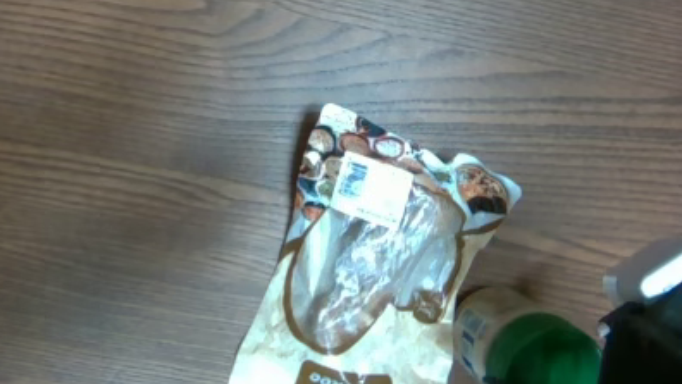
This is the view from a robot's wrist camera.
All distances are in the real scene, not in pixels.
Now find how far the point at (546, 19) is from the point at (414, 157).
14.6cm
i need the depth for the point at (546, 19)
42.1cm
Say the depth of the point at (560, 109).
43.1cm
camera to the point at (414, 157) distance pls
39.2cm
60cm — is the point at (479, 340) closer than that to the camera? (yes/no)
yes
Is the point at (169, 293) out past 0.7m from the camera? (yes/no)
no
